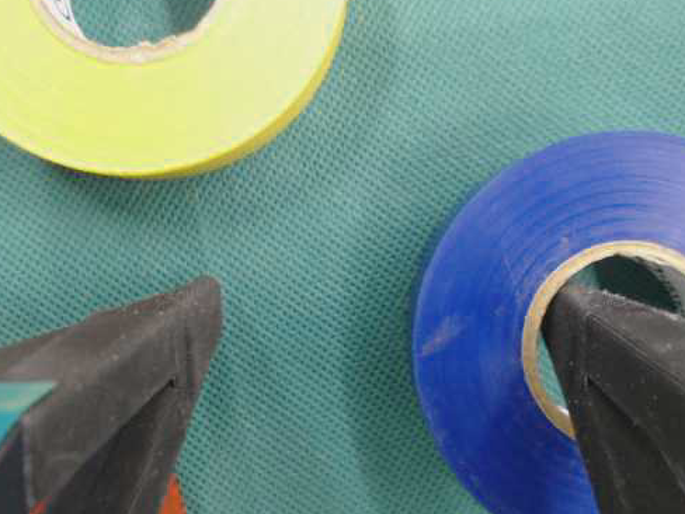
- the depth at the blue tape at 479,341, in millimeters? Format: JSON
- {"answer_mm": 153}
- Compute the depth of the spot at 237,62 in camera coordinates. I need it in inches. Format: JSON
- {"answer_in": 5.9}
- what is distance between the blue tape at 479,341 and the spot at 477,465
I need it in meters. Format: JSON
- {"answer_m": 0.021}
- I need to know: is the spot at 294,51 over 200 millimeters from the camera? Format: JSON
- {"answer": false}
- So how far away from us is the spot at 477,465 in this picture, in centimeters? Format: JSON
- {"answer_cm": 15.2}
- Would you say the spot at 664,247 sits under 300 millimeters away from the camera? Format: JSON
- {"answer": true}
